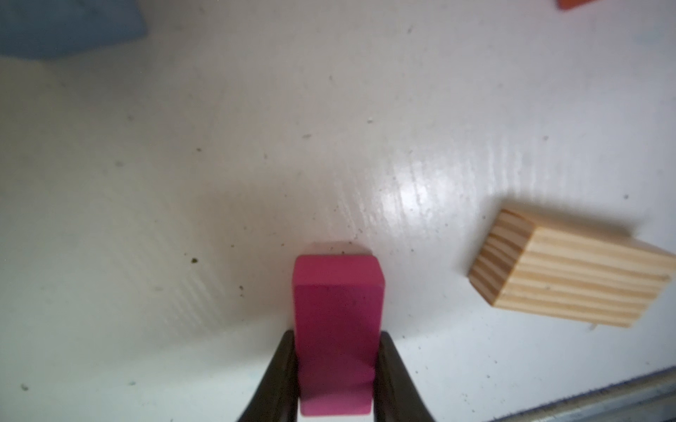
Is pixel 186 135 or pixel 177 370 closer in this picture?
pixel 186 135

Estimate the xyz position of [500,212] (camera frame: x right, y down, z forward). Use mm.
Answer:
(56, 1, 80)

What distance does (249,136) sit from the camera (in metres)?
0.06

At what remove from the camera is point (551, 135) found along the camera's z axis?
7.1 centimetres

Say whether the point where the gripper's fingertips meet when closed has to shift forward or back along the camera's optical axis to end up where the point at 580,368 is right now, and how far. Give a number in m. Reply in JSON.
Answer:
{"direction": "forward", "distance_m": 0.021}

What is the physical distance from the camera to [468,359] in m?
0.11

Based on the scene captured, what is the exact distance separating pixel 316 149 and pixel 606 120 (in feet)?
0.29

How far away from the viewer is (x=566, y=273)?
0.08 m

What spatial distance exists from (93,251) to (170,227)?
26mm

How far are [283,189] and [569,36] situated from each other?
0.09m

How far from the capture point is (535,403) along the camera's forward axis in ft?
0.41

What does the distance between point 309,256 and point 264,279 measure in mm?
18

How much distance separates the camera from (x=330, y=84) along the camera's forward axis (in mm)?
62

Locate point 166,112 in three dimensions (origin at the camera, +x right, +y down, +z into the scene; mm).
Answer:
(-43, -24, 60)

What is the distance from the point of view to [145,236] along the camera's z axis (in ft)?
0.24

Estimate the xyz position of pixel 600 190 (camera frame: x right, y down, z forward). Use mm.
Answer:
(90, -6, 80)

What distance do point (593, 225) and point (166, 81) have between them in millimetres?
143

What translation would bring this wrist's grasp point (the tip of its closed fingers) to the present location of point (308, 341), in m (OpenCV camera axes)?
(-0.009, -0.011, -0.020)

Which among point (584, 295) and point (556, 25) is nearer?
point (556, 25)

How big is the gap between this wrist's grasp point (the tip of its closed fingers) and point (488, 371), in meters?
0.08

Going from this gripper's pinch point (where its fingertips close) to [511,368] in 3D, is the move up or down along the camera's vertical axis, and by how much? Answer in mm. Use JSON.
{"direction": "down", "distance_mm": 20}

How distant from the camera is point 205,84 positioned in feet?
0.19

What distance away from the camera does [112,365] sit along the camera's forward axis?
3.61 inches

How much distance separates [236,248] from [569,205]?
0.12m

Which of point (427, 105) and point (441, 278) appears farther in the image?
point (441, 278)
